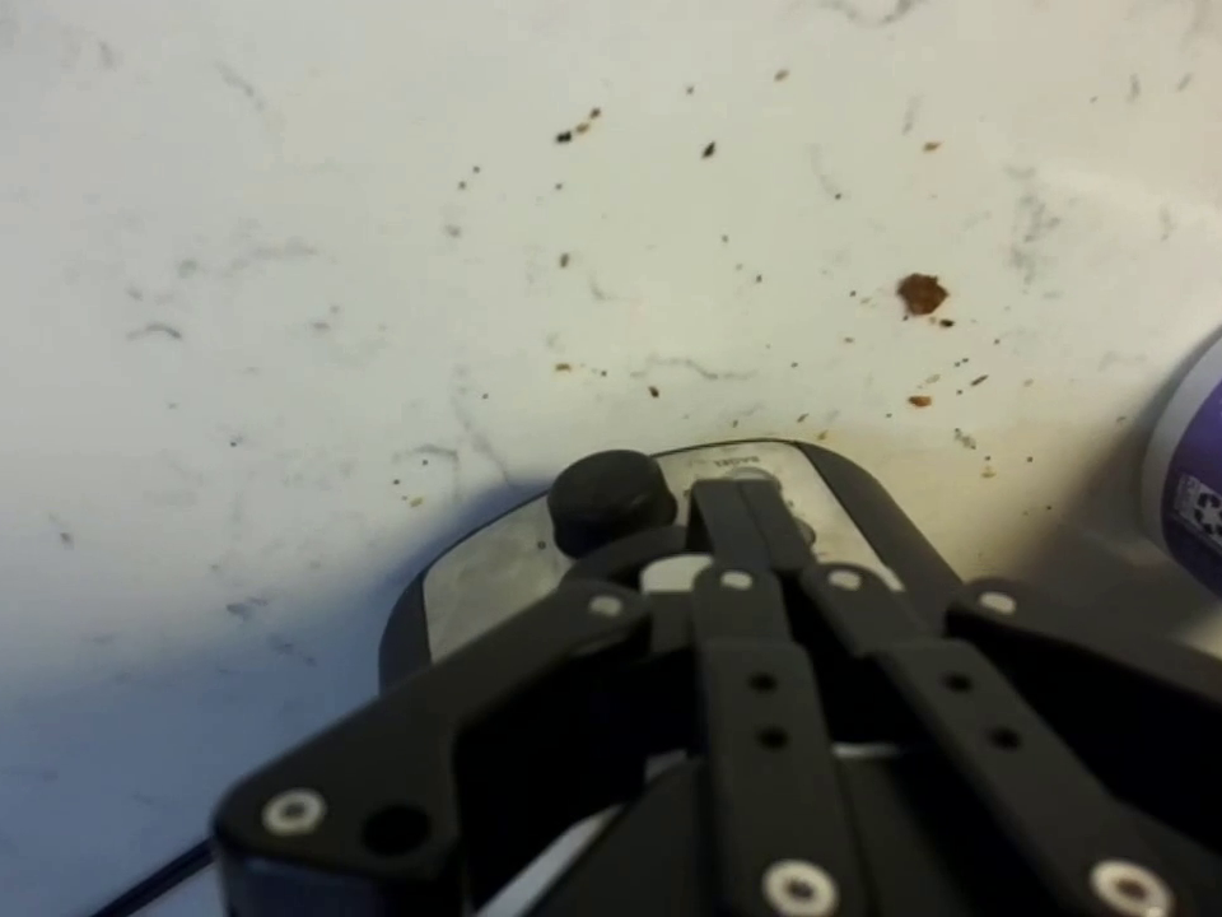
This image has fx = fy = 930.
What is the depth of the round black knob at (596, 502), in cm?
20.9
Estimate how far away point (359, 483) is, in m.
0.241
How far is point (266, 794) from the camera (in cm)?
8.7
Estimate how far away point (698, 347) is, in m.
0.240
